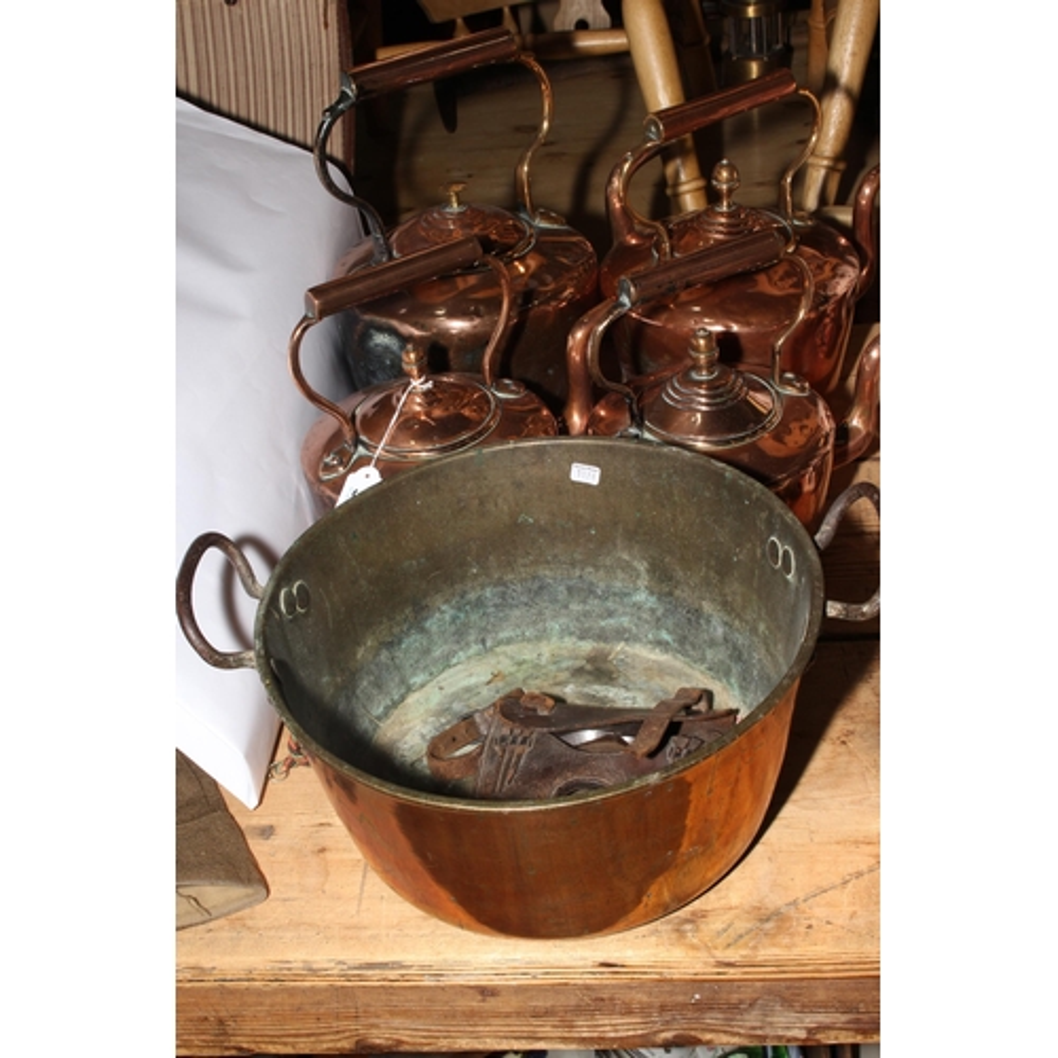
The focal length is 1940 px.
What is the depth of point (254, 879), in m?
1.209
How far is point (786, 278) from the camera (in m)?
1.401
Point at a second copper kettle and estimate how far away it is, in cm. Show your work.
Position in the image: (724, 392)
Opposite edges: (580, 322), (862, 451)
Size in the image = sqrt((862 - 580)**2 + (451 - 322)**2) = 310 px
True size ~ 20.7 cm
Depth = focal length * true size / size in the image = 1940 * 20.7 / 310 = 129.5 cm
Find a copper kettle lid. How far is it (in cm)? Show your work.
Position in the image: (464, 225)
Opposite edges: (396, 227), (534, 229)
Size in the image = sqrt((534 - 396)**2 + (229 - 227)**2) = 138 px
True size ~ 10.2 cm
Depth = focal length * true size / size in the image = 1940 * 10.2 / 138 = 143.4 cm
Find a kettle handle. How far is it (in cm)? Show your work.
Position in the image: (417, 75)
Opposite edges: (316, 161), (532, 56)
Size in the image = sqrt((532 - 316)**2 + (161 - 56)**2) = 240 px
True size ~ 17.5 cm
Depth = focal length * true size / size in the image = 1940 * 17.5 / 240 = 141.5 cm
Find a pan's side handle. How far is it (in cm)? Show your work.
Position in the image: (189, 610)
Opposite edges: (210, 534), (216, 667)
Size in the image = sqrt((216 - 210)**2 + (667 - 534)**2) = 133 px
True size ~ 8.2 cm
Depth = focal length * true size / size in the image = 1940 * 8.2 / 133 = 119.6 cm
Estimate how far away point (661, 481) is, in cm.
125.8
